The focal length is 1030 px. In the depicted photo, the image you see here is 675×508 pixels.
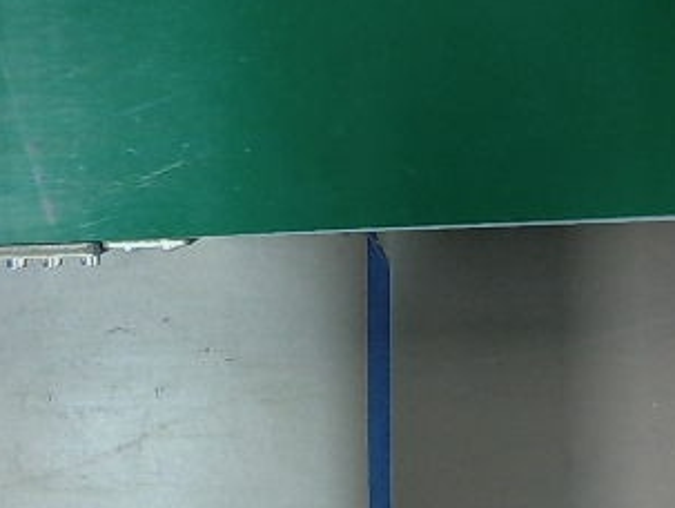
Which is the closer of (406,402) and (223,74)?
(223,74)

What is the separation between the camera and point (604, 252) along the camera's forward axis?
46.3 centimetres

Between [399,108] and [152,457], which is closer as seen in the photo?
[399,108]

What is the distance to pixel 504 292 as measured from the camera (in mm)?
464

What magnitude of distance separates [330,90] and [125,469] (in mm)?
205

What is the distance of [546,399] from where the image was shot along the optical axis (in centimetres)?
47.0

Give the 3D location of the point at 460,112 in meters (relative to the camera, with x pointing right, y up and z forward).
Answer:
(0.045, 0.052, 0.386)

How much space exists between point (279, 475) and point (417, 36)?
210 mm

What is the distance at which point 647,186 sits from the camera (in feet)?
1.278

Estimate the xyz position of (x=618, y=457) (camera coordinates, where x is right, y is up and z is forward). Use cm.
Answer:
(12.9, -9.4, 47.4)

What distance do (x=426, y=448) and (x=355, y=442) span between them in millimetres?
33

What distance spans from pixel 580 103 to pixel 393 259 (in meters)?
0.115

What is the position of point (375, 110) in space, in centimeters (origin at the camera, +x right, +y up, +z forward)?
(1.4, 5.3, 38.6)

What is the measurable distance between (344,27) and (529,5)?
68 millimetres

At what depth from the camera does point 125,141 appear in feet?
1.265

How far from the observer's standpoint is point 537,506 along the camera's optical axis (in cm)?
47.6

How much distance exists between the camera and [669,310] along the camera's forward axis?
1.529 feet

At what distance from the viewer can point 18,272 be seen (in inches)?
18.12

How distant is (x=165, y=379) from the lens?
1.530ft

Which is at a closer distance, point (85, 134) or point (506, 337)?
point (85, 134)

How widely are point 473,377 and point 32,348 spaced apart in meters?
0.200
